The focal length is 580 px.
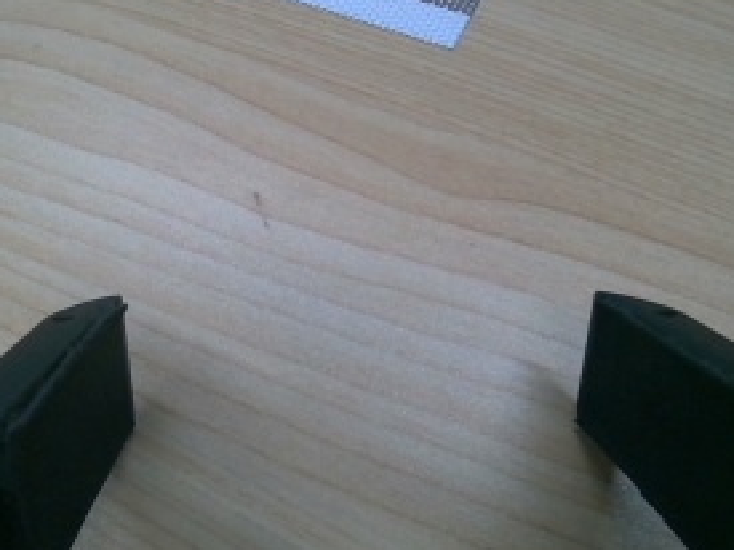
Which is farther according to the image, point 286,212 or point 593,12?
point 593,12

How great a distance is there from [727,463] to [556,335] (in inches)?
1.99

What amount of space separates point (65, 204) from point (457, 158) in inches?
3.42

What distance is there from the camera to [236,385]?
0.104 meters

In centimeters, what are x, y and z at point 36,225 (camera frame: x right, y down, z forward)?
(-7.0, -1.0, 11.6)

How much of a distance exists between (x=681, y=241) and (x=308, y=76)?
91 millimetres

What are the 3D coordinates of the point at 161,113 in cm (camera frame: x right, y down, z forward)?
(-4.8, -3.8, 13.3)

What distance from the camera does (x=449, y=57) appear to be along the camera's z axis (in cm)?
14.9

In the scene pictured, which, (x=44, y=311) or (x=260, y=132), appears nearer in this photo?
(x=44, y=311)

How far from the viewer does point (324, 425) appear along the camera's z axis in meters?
0.102

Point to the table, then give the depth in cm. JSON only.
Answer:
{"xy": [305, 233], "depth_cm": 12.1}

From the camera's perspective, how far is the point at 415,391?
0.107 meters

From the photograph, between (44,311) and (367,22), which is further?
(367,22)

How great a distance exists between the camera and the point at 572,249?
125mm

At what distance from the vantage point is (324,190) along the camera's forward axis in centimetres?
12.7

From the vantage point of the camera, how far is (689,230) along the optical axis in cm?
13.0

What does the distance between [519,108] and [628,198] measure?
0.033 metres

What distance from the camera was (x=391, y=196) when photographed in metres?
0.127
